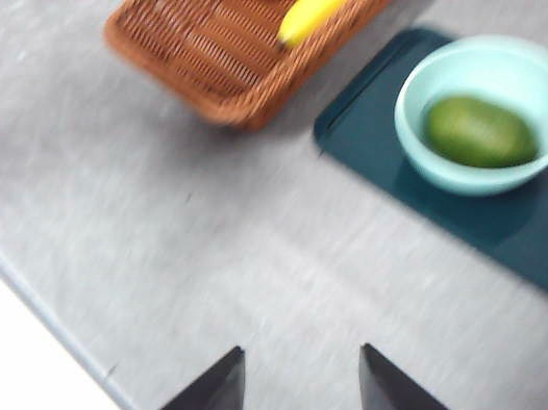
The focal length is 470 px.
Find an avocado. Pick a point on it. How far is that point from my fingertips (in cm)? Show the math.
Where the fingertips would meet: at (303, 361), depth ~ 12.3 cm
Avocado: at (469, 130), depth ~ 33.1 cm
Ahead = object depth - fingertip depth = 33.1 - 12.3 = 20.8 cm
Right of the fingertips ~ 11.8 cm
Down from the fingertips ~ -11.3 cm
Straight-line distance = sqrt(ahead**2 + right**2 + down**2) = sqrt(20.8**2 + 11.8**2 + (-11.3)**2) = 26.4 cm
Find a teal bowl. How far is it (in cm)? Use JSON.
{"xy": [513, 73], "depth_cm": 35.3}
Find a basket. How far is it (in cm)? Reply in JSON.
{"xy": [214, 51], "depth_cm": 46.1}
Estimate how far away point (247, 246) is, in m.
0.384
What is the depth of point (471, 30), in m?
0.428
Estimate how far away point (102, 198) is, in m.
0.432
